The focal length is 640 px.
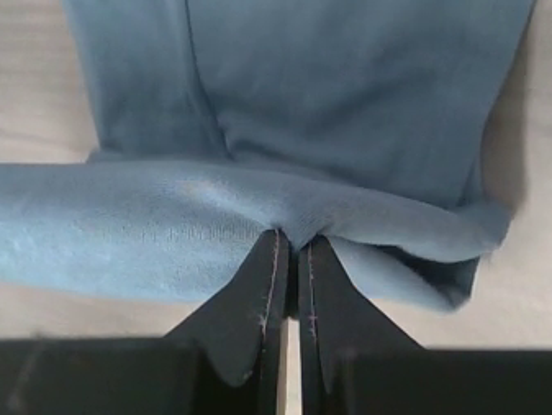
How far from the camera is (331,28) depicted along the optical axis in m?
0.288

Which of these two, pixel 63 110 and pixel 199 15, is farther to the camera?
pixel 63 110

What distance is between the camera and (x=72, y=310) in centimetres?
49.9

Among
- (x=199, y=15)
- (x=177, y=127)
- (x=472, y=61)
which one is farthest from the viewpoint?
(x=177, y=127)

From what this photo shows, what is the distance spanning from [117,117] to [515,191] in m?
0.235

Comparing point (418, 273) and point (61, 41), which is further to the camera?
point (61, 41)

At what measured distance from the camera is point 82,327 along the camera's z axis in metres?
0.499

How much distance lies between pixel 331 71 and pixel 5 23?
24.3 centimetres

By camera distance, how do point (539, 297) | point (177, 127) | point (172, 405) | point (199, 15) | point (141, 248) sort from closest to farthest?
point (172, 405), point (141, 248), point (539, 297), point (199, 15), point (177, 127)

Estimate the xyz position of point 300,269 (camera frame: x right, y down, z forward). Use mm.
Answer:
(5, 11, 117)

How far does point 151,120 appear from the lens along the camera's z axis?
370 millimetres

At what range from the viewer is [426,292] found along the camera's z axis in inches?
10.91

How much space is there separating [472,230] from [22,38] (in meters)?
0.312

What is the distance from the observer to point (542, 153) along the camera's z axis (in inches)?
10.12

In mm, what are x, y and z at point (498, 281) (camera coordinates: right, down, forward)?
(102, 33, 290)

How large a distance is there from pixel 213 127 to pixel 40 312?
271mm

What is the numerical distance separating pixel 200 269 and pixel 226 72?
7.06 inches

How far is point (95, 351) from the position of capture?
3.6cm

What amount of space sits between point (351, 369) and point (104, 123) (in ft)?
1.254

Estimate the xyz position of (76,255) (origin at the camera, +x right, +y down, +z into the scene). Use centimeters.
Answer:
(-5.9, 1.4, 19.6)

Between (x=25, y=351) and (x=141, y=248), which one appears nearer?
(x=25, y=351)

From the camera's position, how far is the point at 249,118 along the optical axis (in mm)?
331

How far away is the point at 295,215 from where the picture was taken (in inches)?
5.41
